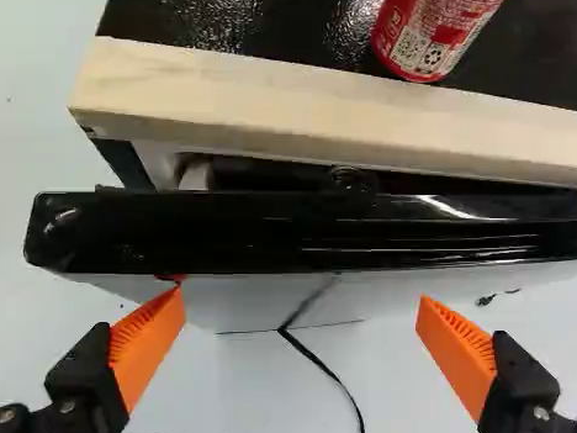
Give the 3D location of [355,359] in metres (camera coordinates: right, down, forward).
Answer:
(0.207, 0.445, 0.876)

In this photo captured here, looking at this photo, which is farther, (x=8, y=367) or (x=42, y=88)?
(x=42, y=88)

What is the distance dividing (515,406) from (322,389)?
846 mm

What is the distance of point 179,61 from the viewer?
174 millimetres

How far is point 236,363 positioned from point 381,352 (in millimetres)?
451

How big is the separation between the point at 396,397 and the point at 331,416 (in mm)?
211

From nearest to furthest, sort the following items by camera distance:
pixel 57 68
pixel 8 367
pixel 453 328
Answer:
pixel 453 328 < pixel 8 367 < pixel 57 68

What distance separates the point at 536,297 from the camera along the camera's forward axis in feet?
3.44

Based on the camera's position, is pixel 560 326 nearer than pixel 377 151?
No

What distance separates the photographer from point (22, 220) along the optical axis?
0.87m

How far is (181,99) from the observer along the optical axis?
164 mm

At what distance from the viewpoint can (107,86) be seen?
0.16m

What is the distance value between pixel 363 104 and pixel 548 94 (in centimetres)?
15.6

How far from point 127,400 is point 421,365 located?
1.00m

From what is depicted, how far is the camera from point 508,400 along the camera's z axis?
103 mm

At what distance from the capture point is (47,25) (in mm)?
1186

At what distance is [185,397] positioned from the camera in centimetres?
74.8

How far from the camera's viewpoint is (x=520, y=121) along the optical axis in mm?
193

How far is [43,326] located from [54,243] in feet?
2.81

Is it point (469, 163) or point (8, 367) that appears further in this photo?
point (8, 367)

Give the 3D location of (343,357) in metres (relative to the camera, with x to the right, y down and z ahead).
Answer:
(0.168, 0.436, 0.875)

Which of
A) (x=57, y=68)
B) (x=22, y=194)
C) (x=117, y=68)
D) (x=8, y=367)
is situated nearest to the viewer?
(x=117, y=68)

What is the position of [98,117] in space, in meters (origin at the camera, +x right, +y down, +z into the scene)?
(-0.099, -0.051, 0.161)
